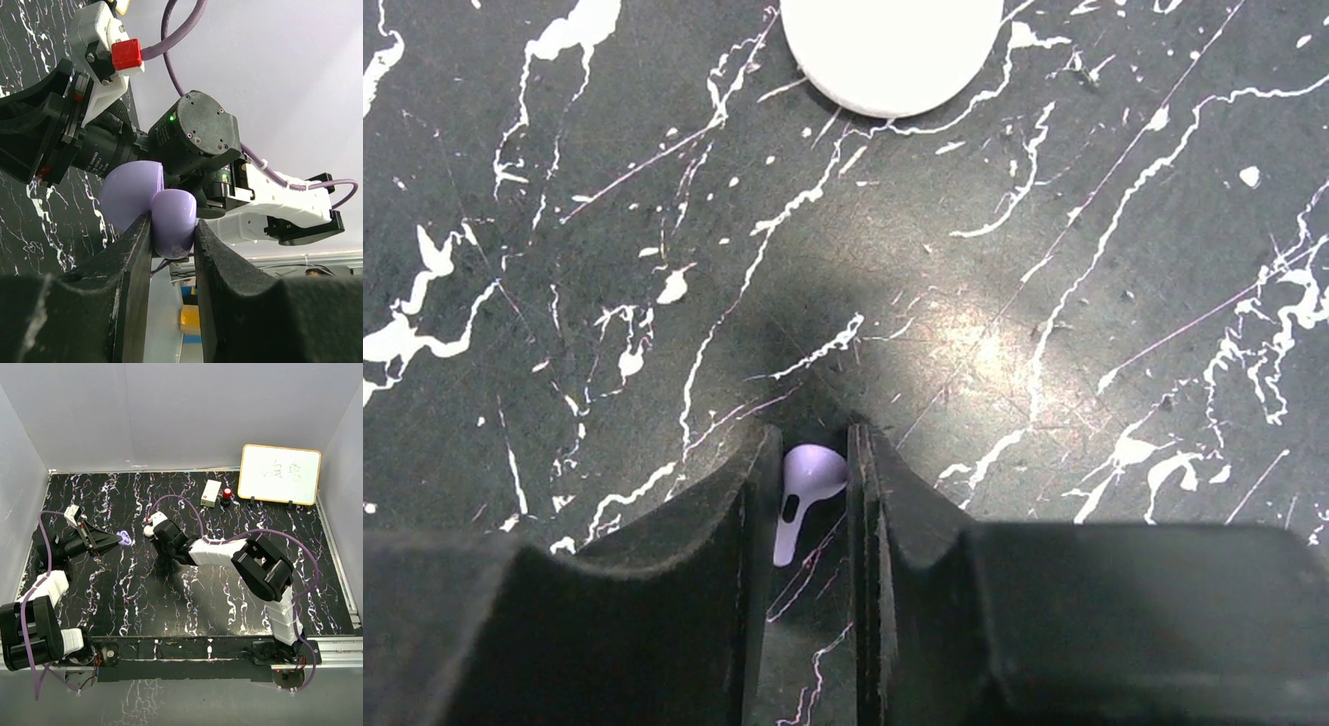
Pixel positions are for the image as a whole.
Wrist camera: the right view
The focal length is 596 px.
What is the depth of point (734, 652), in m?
0.08
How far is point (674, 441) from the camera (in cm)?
15.4
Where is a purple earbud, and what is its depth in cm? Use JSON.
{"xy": [810, 482], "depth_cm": 14.3}
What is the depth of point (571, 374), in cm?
15.3
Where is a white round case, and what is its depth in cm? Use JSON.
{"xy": [890, 53], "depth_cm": 13.1}
